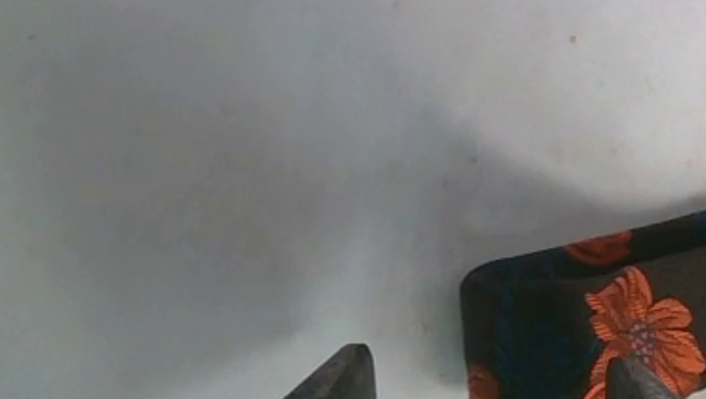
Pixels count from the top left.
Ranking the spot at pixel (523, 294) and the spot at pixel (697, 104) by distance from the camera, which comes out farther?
the spot at pixel (697, 104)

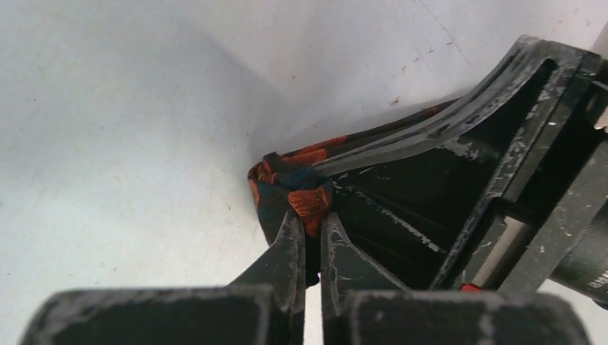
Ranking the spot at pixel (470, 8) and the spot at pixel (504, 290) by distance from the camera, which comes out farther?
the spot at pixel (470, 8)

